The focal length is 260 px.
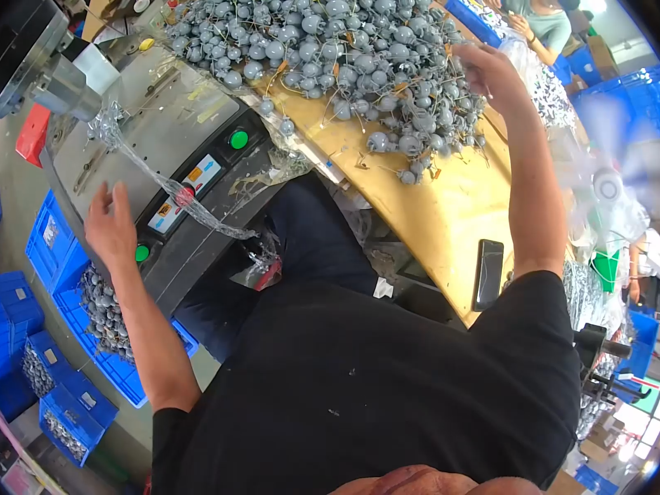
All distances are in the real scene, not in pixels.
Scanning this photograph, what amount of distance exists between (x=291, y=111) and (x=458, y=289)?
467 mm

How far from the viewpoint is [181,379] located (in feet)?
0.970

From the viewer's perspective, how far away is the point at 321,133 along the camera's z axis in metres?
0.417

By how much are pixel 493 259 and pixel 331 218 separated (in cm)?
37.0

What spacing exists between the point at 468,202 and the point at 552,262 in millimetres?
265

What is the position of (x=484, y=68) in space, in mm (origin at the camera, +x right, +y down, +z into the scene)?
(206, -236, 225)

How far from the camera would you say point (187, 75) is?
346mm

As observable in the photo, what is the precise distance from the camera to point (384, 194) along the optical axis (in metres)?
0.432

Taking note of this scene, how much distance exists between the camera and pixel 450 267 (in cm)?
46.4

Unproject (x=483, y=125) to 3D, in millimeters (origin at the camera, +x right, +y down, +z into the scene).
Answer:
(366, -291, 472)

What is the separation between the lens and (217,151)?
1.302 feet

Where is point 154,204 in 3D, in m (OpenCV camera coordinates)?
(-0.297, -0.077, 0.354)

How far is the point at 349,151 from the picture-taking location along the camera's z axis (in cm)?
42.2

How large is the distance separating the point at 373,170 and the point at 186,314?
0.482m

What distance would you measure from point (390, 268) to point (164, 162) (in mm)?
1126

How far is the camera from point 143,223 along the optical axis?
0.354m

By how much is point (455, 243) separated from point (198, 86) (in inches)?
22.72

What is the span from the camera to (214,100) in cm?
36.1
